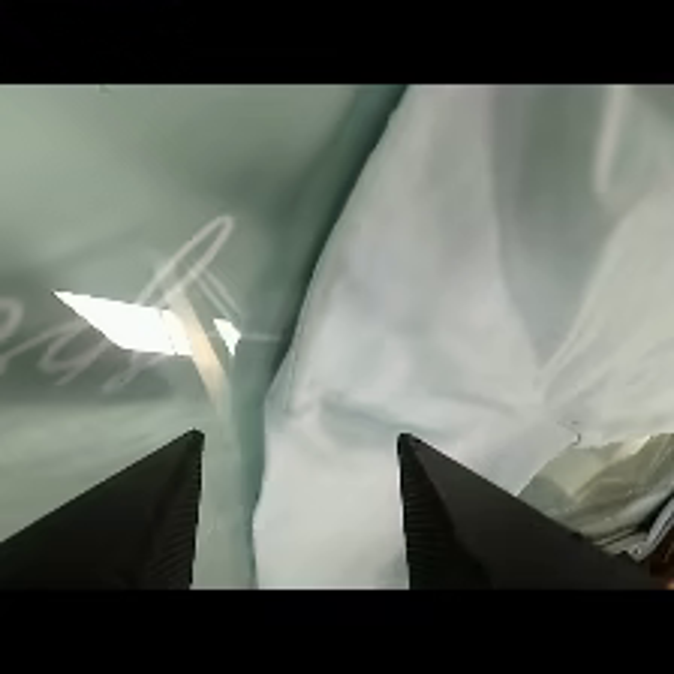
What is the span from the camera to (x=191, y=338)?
163 mm

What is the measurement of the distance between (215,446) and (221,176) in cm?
8.4

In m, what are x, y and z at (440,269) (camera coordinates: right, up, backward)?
(0.036, 0.023, -0.205)

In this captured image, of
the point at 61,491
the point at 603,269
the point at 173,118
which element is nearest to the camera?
the point at 173,118

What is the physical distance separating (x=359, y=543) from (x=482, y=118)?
0.191 m

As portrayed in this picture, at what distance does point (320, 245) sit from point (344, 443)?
0.090 meters

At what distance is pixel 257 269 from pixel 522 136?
8.1 cm

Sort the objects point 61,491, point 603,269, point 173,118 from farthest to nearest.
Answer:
1. point 603,269
2. point 61,491
3. point 173,118

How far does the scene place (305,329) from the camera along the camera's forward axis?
0.184m

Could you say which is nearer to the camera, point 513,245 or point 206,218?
point 206,218

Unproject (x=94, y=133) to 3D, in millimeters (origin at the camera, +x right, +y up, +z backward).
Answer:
(-36, 35, -118)

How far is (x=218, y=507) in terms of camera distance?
0.717 feet

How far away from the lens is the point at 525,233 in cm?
22.1

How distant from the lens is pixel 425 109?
15.9cm

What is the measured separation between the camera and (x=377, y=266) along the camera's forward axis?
187 mm

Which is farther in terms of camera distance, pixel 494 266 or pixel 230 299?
pixel 494 266

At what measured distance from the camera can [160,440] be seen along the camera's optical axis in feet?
0.593

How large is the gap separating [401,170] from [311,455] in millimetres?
101

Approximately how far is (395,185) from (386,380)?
76mm

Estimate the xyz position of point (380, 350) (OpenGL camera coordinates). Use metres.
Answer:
(0.020, -0.001, -0.215)

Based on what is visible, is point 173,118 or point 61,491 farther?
point 61,491

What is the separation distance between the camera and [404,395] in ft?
0.796

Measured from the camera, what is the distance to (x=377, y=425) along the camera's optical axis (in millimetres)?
244
